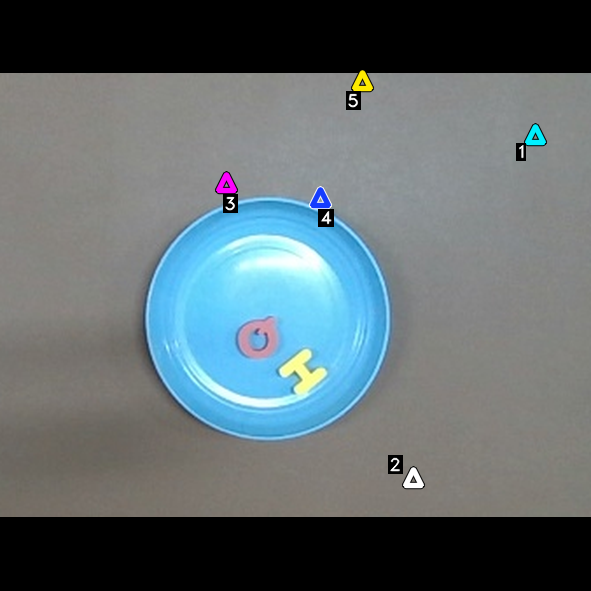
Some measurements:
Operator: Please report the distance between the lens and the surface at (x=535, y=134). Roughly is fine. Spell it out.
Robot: Five hundred eighty-eight millimetres.
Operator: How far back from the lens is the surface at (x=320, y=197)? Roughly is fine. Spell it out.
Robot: Five hundred seventy-one millimetres.
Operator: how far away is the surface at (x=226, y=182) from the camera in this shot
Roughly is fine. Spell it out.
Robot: Five hundred sixty-one millimetres.
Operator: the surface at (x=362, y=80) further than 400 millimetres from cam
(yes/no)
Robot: Yes.
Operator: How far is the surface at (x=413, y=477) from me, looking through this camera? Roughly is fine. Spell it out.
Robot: Five hundred ninety-seven millimetres.
